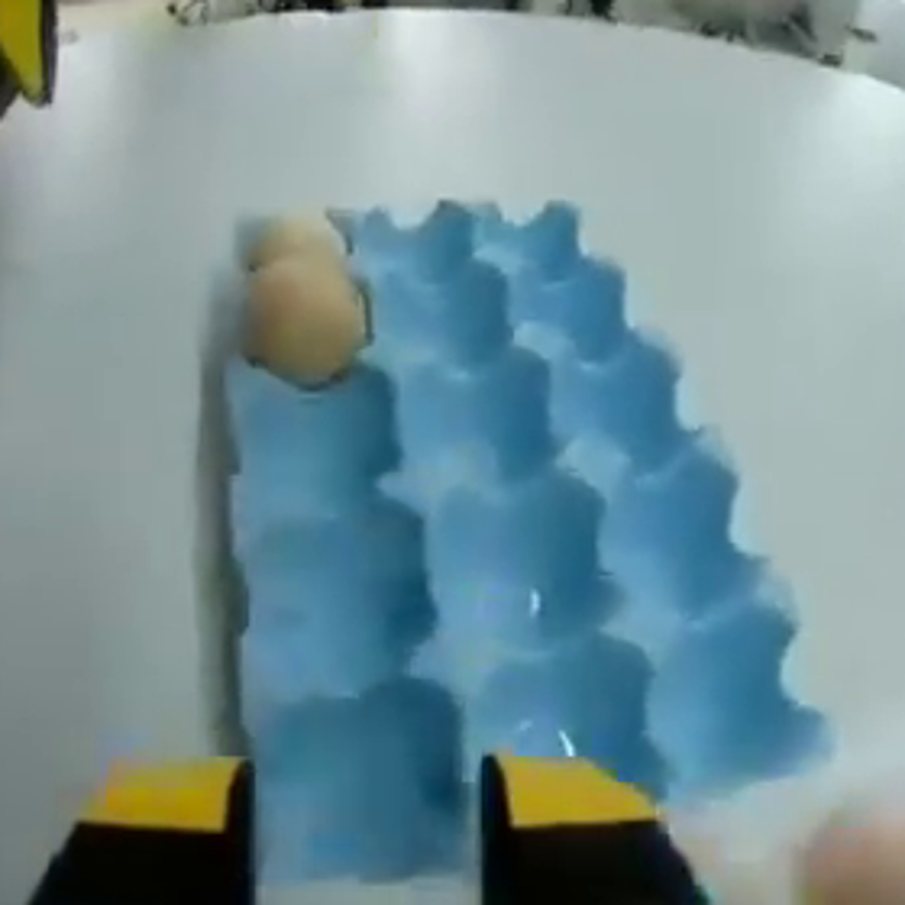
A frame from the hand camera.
(1) 1 inch wide hole, the tan egg at <305, 308> pass or not
Reply YES or NO.
Solution: NO
(2) Based on this photo, what's the distance between the tan egg at <305, 308> and the blue egg tray at <492, 564>?
Solution: 3.6 inches
